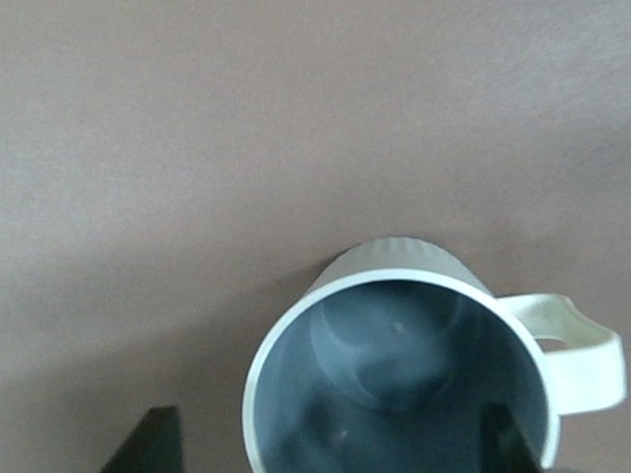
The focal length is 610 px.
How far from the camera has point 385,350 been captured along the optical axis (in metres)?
0.244

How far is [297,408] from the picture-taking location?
0.200 meters

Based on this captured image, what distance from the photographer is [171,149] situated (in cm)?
25.7

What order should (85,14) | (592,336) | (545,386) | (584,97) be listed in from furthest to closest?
(85,14) > (584,97) > (592,336) > (545,386)

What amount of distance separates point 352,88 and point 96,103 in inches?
4.24

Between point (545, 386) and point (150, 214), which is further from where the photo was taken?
point (150, 214)

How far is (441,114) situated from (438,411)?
116mm

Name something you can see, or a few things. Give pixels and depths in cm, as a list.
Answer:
- small light grey-beige cup [397,428]: 22.2 cm

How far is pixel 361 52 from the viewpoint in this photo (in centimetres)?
24.2

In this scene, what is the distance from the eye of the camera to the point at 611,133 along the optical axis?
23.2cm

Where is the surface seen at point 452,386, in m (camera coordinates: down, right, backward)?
(0.058, 0.053, -0.234)

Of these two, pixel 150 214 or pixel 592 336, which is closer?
pixel 592 336

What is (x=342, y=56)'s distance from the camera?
0.243 meters

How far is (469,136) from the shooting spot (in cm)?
24.0

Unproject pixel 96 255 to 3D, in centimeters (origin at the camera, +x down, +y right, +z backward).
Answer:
(0.8, -9.2, -26.6)

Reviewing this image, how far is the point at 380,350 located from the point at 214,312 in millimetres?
72

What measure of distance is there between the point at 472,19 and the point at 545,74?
3.7 cm

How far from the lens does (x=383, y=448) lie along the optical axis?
0.679 ft
